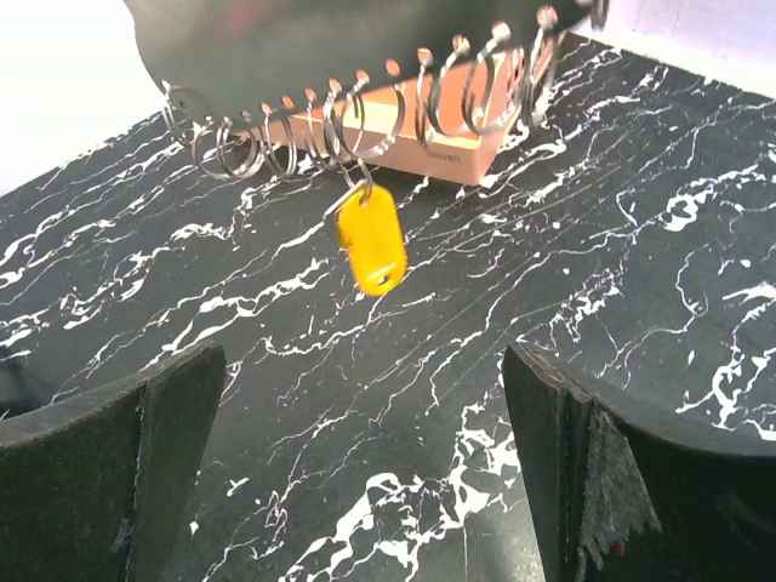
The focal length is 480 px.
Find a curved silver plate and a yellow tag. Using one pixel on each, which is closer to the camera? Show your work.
Curved silver plate: pixel (244, 53), depth: about 13.4 cm
Yellow tag: pixel (367, 218), depth: about 17.0 cm
Comparison: 13.4 < 17.0
Closer to the camera: curved silver plate
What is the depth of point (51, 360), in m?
0.403
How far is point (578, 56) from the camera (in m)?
0.536
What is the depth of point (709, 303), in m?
0.331
